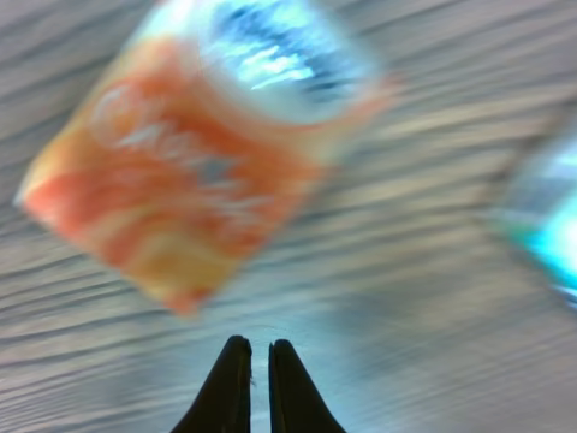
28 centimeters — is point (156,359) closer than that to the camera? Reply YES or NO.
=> YES
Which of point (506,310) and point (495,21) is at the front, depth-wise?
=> Point (495,21)
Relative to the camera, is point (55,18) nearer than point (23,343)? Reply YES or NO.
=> YES
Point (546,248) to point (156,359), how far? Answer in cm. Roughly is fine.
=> About 12 centimeters
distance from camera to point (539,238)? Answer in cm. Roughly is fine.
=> About 11 centimeters
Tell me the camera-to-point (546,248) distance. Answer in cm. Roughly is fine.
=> About 11 centimeters
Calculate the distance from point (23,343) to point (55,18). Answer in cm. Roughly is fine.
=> About 10 centimeters
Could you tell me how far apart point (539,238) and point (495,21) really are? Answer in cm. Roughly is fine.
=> About 6 centimeters
